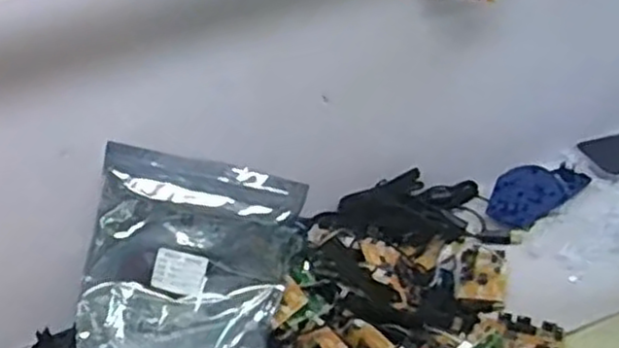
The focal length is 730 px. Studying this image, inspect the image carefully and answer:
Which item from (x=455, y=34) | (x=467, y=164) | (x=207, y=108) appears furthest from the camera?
(x=467, y=164)

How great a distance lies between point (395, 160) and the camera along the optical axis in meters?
0.859

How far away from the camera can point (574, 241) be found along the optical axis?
2.722 ft

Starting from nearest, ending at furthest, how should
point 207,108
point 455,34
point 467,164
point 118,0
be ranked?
point 118,0, point 207,108, point 455,34, point 467,164

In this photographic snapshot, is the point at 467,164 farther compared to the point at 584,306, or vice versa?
the point at 467,164

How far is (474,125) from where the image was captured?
906 millimetres

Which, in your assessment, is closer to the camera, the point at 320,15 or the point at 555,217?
the point at 320,15

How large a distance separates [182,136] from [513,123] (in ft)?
1.440

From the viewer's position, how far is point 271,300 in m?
0.727

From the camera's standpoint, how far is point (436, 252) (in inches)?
32.37

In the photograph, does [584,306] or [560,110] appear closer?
[584,306]

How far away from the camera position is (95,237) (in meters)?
0.711

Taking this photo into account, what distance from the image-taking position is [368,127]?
2.694ft

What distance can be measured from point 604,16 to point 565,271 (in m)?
0.334

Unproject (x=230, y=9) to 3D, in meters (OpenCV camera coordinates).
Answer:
(-0.074, -0.155, 0.672)

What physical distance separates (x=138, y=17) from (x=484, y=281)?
1.454ft

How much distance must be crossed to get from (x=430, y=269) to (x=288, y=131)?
0.213 meters

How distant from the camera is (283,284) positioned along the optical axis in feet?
2.429

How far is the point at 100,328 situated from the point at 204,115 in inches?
9.06

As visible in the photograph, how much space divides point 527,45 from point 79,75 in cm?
53.6

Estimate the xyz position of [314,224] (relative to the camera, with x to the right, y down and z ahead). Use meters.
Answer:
(0.005, 0.055, 0.810)

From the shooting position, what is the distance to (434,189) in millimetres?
873

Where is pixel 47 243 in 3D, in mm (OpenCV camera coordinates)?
(-264, 70, 714)
